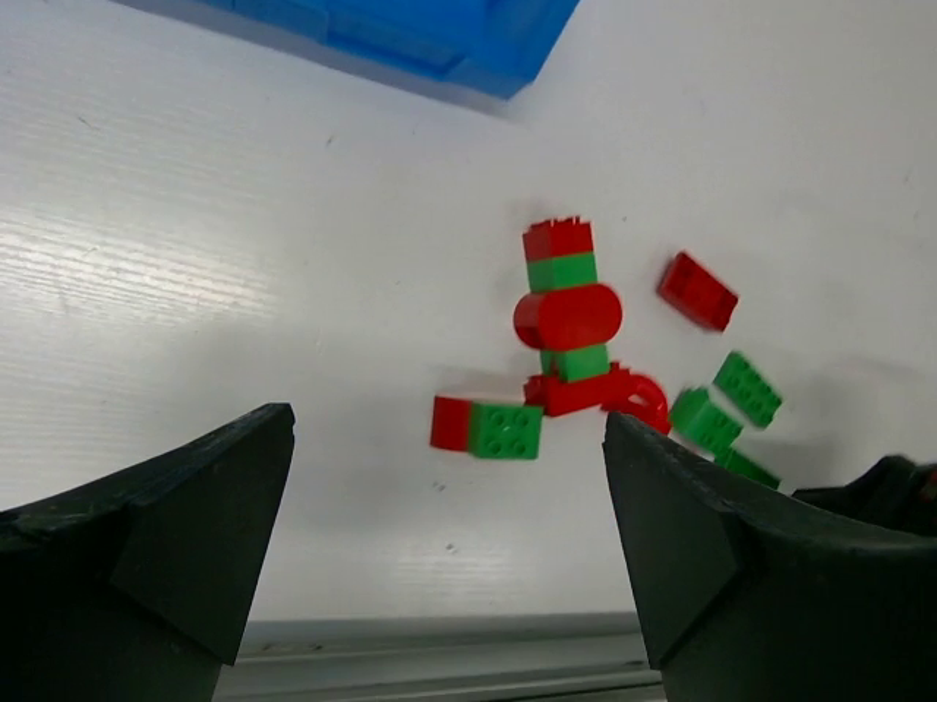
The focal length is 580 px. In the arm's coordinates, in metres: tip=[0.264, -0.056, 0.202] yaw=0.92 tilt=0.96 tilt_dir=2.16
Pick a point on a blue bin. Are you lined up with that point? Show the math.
Blue bin: pixel (489, 47)
Going straight down, the gripper lands at: (317, 385)
Error right in the picture ~ 0.075 m
Error up in the picture ~ 0.177 m
Picture right, in the arm's axes = (cos(yaw), sin(yaw)) = (cos(0.92), sin(0.92)) = (0.606, 0.796)
Picture up, in the arm's axes = (-sin(yaw), cos(yaw)) = (-0.796, 0.606)
Move = error right * picture right + error up * picture up = 0.075 * (0.606, 0.796) + 0.177 * (-0.796, 0.606) = (-0.095, 0.167) m
Target = tip + move = (0.264, -0.056) + (-0.095, 0.167) = (0.169, 0.111) m
Distance to move = sqrt((-0.095)**2 + 0.167**2) = 0.192 m
Lined up (within 0.02 m)? 0.192 >= 0.02, so no
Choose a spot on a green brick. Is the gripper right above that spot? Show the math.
Green brick: pixel (740, 380)
Going straight down, the gripper lands at: (317, 385)
Error right in the picture ~ 0.317 m
Error up in the picture ~ -0.001 m
Picture right, in the arm's axes = (cos(yaw), sin(yaw)) = (cos(0.92), sin(0.92)) = (0.606, 0.796)
Picture up, in the arm's axes = (-sin(yaw), cos(yaw)) = (-0.796, 0.606)
Move = error right * picture right + error up * picture up = 0.317 * (0.606, 0.796) + (-0.001) * (-0.796, 0.606) = (0.193, 0.252) m
Target = tip + move = (0.264, -0.056) + (0.193, 0.252) = (0.457, 0.196) m
Distance to move = sqrt(0.193**2 + 0.252**2) = 0.317 m
Lined up (within 0.02 m)? 0.317 >= 0.02, so no
